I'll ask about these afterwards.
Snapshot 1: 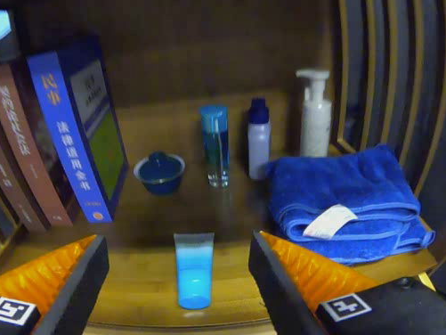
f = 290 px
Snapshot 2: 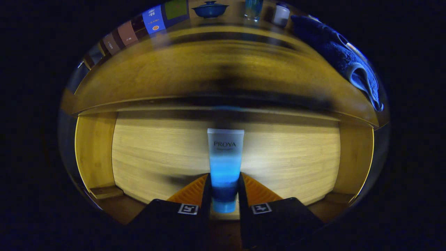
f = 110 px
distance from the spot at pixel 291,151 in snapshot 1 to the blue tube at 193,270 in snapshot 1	0.32 m
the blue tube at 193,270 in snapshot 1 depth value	0.29 m
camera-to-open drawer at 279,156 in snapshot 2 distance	0.14 m
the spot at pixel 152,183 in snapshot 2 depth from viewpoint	0.13 m
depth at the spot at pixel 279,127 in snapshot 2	0.14 m
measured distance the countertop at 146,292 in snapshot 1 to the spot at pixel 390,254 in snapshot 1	0.28 m
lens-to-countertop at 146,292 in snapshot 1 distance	0.29 m
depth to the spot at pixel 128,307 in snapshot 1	0.27 m
